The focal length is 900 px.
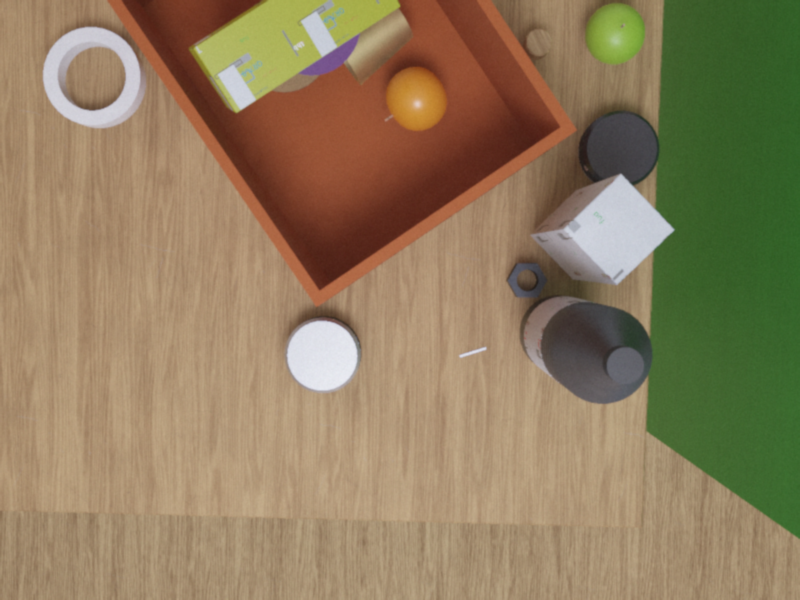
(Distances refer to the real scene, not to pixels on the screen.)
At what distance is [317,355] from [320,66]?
1.023ft

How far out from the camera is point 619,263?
82.3cm

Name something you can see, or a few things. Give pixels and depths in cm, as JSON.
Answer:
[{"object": "nut", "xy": [537, 286], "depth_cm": 101.5}, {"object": "cylinder", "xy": [537, 44], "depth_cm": 99.9}]

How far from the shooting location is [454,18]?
0.987 meters

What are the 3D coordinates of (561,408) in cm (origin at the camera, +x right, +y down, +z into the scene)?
(18.6, 12.5, 104.2)

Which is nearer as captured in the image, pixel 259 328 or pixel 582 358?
pixel 582 358

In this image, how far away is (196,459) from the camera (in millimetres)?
1044

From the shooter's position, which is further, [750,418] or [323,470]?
[750,418]

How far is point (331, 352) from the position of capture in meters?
1.003

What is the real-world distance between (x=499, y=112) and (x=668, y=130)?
0.708 metres

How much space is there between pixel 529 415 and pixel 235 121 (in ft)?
1.560

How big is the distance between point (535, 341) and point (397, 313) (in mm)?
188

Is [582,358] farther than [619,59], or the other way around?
[619,59]

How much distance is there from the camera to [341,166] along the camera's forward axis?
1025 mm

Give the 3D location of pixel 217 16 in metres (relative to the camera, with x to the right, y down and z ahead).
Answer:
(-0.206, -0.319, 1.017)

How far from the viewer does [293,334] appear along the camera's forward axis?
1.004 m

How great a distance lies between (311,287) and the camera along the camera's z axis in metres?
0.865

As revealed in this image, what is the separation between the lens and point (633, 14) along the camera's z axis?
0.967 metres
